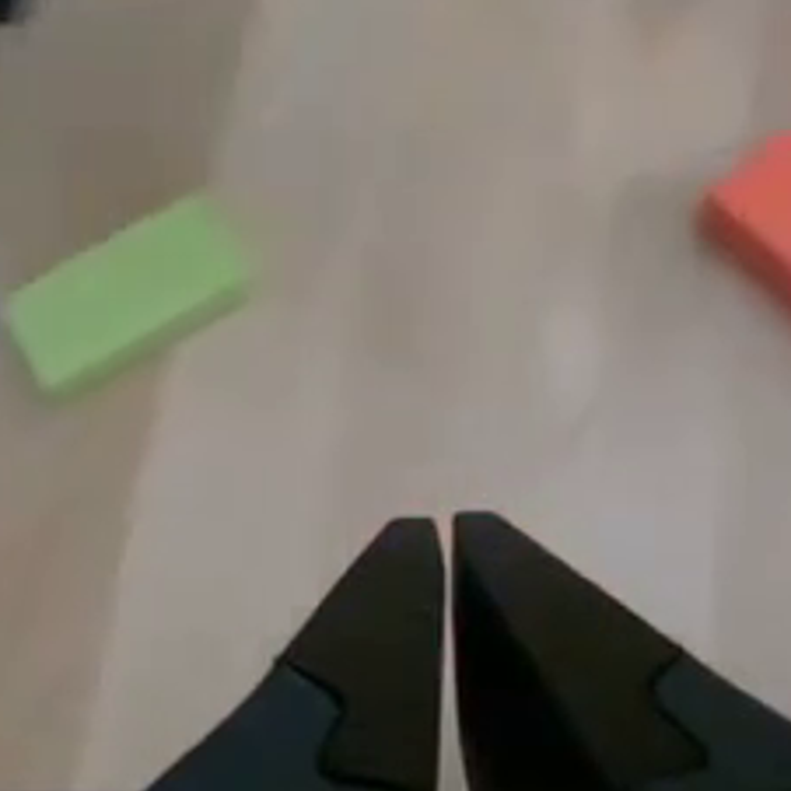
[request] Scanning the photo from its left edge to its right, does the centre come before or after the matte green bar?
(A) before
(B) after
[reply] B
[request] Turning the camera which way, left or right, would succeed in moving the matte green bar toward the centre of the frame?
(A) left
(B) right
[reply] A
